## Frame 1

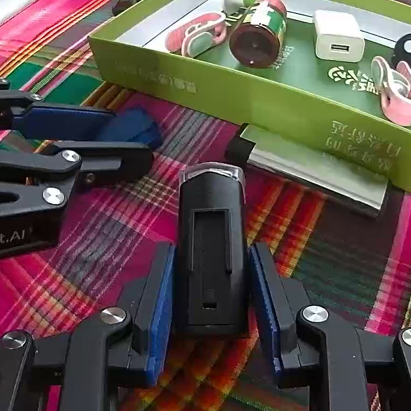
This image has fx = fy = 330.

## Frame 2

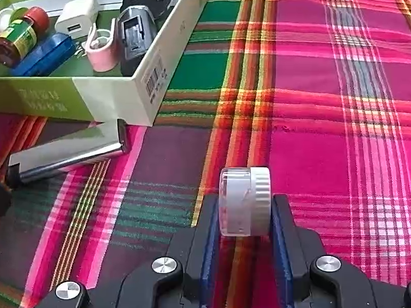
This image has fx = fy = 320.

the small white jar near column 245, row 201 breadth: 1.9 cm
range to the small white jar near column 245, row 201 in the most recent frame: 11.0 cm
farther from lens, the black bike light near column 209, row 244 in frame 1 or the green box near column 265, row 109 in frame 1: the green box
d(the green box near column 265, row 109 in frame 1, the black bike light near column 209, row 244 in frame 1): 7.2 cm
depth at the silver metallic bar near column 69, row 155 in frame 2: 15.2 cm
